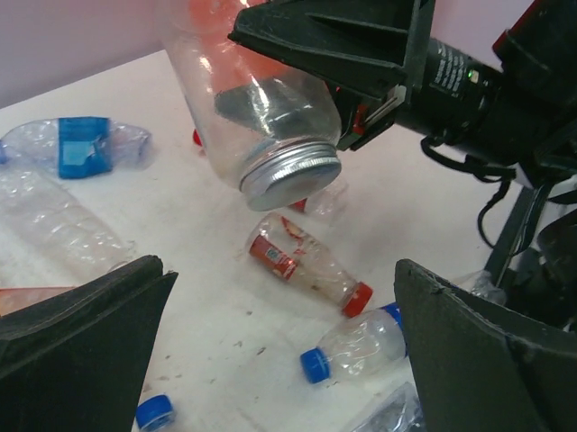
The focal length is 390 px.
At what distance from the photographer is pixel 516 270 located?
0.514m

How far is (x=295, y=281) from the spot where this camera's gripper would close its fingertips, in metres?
0.295

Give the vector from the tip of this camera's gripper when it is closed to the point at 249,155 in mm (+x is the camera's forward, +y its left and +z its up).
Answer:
(33, 14, 47)

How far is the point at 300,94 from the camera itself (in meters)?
0.189

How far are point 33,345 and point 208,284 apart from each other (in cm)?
37.5

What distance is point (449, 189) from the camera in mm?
621

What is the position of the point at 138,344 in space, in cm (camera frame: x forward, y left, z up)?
(12.2, 4.7, -4.0)

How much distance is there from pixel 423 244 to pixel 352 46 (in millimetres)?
399

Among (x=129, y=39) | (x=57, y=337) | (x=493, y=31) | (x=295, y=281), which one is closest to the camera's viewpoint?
(x=57, y=337)

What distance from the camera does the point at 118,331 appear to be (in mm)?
109

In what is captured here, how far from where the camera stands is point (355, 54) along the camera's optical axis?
185mm

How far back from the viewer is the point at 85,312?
0.092 m

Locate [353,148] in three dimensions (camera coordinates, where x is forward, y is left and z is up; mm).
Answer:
(252, -42, 44)

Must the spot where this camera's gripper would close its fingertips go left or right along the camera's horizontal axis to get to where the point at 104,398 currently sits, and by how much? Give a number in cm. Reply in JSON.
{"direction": "left", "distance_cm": 4.4}

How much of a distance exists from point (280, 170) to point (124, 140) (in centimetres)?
43.4

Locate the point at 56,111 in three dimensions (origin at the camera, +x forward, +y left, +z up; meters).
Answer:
(0.603, 0.359, 0.162)

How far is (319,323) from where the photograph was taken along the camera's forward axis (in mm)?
430

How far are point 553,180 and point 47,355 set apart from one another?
0.298 metres

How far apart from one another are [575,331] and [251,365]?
15.87 inches

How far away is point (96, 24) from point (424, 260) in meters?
0.647

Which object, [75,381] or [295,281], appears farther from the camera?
[295,281]

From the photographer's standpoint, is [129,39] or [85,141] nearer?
[85,141]

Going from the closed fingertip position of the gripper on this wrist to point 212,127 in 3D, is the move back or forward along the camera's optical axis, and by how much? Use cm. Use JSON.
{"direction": "forward", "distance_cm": 4.2}

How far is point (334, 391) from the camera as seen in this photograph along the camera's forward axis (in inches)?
15.09

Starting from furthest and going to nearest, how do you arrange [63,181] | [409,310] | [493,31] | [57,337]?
1. [493,31]
2. [63,181]
3. [409,310]
4. [57,337]

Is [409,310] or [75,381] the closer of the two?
[75,381]

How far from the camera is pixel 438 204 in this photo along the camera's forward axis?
59.2 cm
